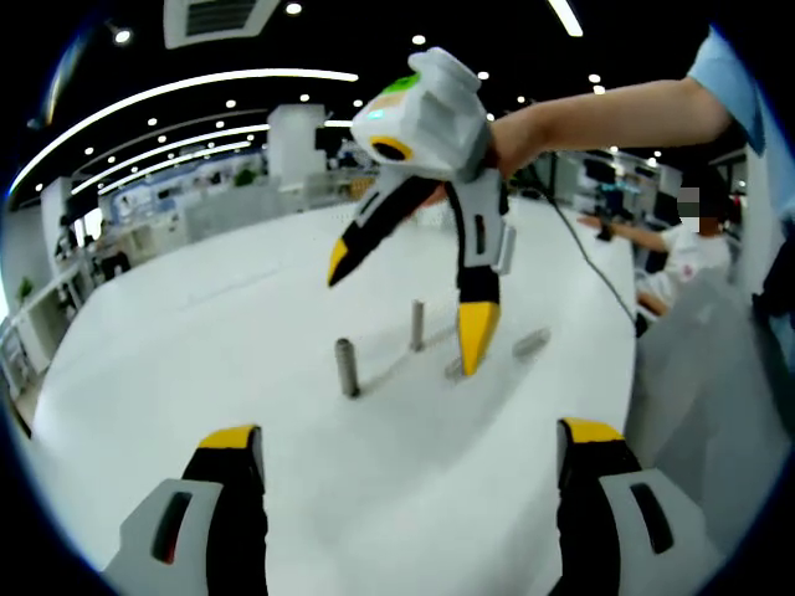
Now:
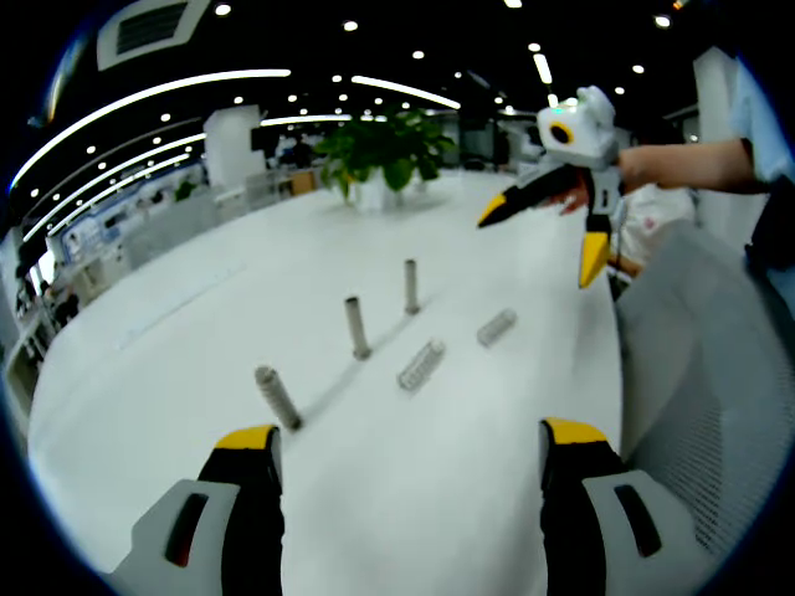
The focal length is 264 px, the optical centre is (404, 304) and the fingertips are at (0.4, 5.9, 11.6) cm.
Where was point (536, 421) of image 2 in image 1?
[555, 421]
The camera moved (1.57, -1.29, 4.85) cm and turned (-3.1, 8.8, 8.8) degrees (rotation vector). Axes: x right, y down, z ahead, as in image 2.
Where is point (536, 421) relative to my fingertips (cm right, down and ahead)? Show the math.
Same point in image 1: (555, 421)
Lens distortion: noticeable, but triangulation still works here
Corrected for the turn = (555, 421) rotated by (3.1, -8.8, -8.8) degrees = (516, 377)
Parallax in y = 377 - 421 = -44 px
Pixels from centre = 377 - 304 = 73 px
Depth = (focal length · move down - pixels from centre · move ahead) / parallax = (264 · (-1.29) - 73 · 4.85) / (-44) = (-340.56 - 354.05) / (-44) = -694.61 / (-44) = 15.8 cm
Right of the camera ≈ 9.4 cm
Down from the camera ≈ 8.4 cm
From the fingertips = (right, down, depth) - fingertips = (9.4, 8.4, 15.8) - (0.4, 5.9, 11.6) = (9.0, 2.5, 4.2) cm
Would closing now pinch that exact spot? no
